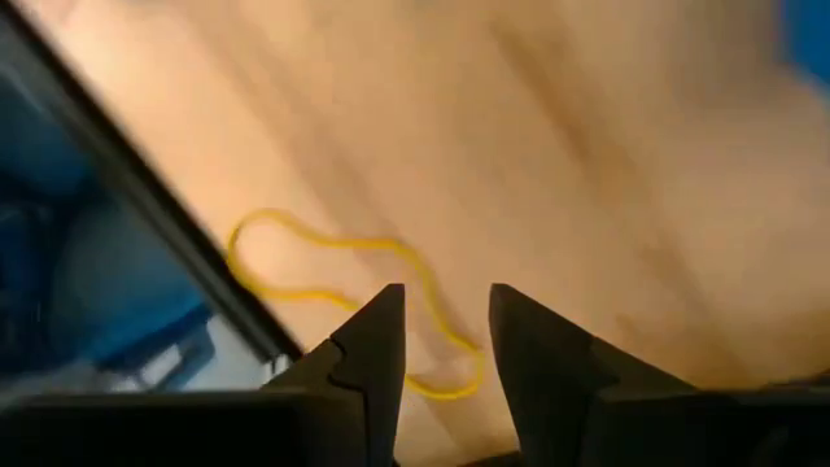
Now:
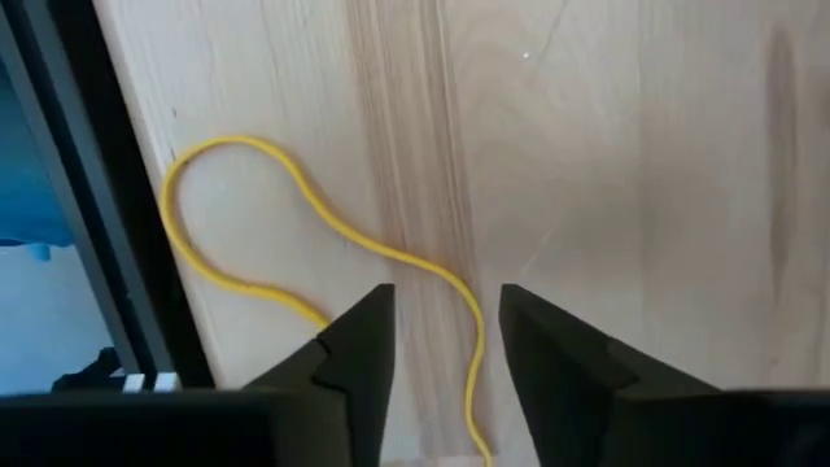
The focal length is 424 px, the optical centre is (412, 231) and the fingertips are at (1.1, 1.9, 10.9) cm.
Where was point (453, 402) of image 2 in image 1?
[432, 322]
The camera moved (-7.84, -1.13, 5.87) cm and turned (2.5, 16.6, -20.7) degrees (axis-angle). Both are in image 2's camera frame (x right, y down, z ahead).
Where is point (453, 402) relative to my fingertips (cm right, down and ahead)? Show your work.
Same point in image 1: (432, 322)
Lens distortion: small
Without the rotation = (432, 322) rotated by (-2.5, -16.6, 20.7) degrees = (270, 324)
Shift in x = 270 - 453 = -183 px
Pixels from centre = 270 - 412 = -142 px
Depth = (focal length × move right - pixels from centre × move ahead) / shift = (424 × (-7.84) - (-142) × 5.87) / (-183) = (-3324.16 - (-833.54)) / (-183) = -2490.62 / (-183) = 13.6 cm
Right of the camera = (x - centre x) × depth / focal length = (453 - 412) × 13.6 / 424 = 1.3 cm
Down from the camera = (y - centre y) × depth / focal length = (402 - 231) × 13.6 / 424 = 5.5 cm
Offset = (right, down, depth) - fingertips = (1.3, 5.5, 13.6) - (1.1, 1.9, 10.9) = (0.2, 3.6, 2.7) cm
Between the fingers? no
